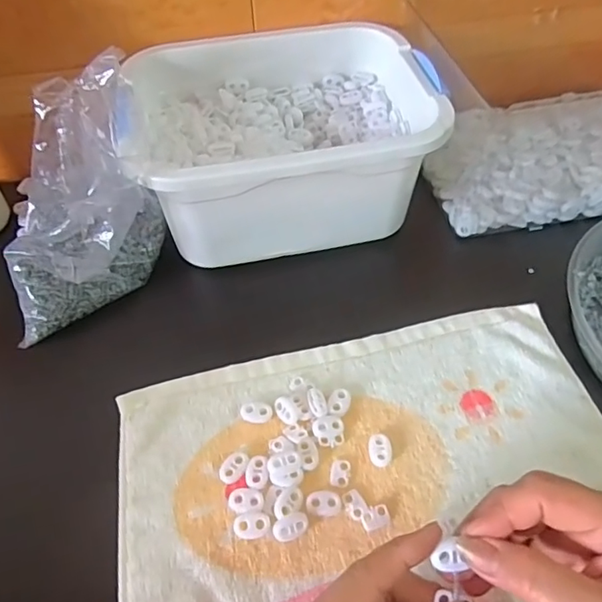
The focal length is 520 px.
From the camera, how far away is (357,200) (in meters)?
0.433

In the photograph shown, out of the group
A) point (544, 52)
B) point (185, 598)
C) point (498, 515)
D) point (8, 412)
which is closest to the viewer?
point (498, 515)

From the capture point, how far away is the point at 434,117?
40.1cm

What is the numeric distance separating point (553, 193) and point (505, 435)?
0.237 m

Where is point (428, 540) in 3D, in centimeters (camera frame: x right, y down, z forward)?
(6.0, 11.2, 24.5)

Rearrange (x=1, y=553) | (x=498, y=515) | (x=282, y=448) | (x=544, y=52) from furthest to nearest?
(x=544, y=52) > (x=1, y=553) > (x=282, y=448) > (x=498, y=515)

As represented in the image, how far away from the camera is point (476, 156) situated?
0.526 metres

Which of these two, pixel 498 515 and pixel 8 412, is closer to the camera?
pixel 498 515

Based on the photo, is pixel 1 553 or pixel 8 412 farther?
pixel 8 412

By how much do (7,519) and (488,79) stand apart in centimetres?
75.2

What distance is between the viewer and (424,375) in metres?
0.393

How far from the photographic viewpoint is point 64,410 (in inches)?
20.60

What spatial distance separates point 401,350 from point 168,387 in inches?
7.07

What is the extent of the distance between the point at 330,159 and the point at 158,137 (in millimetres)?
161

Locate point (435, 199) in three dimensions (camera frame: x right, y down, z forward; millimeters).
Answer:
(129, -98, 502)

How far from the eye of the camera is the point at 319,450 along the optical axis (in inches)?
13.94

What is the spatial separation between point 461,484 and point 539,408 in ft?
0.280

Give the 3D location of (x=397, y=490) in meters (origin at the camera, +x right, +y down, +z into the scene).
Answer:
(0.063, 0.123, 0.341)

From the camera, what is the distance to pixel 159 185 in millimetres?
360

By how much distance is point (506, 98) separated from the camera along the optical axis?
71.3 cm

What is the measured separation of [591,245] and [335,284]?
23.5 centimetres

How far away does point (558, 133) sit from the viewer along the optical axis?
546mm

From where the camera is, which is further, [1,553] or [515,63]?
[515,63]
